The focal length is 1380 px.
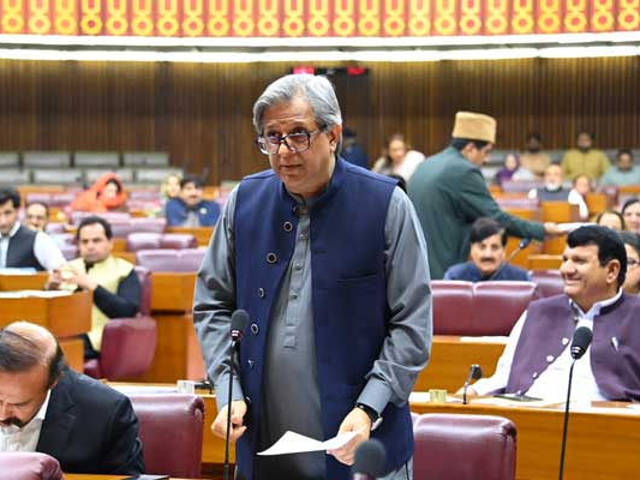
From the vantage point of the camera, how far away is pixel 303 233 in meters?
2.90

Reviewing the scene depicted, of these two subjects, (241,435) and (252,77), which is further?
(252,77)

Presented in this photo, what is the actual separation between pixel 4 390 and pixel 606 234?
8.08 ft

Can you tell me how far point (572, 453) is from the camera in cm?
433

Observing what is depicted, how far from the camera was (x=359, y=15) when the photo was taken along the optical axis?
1921 cm

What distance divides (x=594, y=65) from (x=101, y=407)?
60.9 ft

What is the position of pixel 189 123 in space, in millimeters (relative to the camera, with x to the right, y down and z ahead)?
(-2104, -1883, 22112)

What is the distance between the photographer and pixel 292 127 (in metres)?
2.74

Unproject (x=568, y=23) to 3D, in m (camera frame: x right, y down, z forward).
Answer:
(3.32, -2.89, 18.48)

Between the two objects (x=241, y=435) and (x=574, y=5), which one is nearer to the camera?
(x=241, y=435)

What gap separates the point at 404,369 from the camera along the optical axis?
2765 mm

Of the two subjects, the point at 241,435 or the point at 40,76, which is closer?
the point at 241,435

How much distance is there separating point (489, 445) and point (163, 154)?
18814mm

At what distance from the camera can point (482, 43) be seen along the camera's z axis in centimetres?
1900

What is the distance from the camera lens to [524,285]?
6333 millimetres

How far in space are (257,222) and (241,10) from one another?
1668 cm

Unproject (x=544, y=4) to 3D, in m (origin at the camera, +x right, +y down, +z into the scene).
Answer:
(3.00, -3.16, 18.51)

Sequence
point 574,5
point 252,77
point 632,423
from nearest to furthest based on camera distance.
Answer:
point 632,423, point 574,5, point 252,77

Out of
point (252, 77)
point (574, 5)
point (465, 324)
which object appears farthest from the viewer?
point (252, 77)

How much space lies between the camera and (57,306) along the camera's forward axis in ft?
23.8

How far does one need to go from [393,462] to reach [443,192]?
14.8 feet

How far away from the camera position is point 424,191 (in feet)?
23.9

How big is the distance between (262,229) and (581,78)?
18743 mm
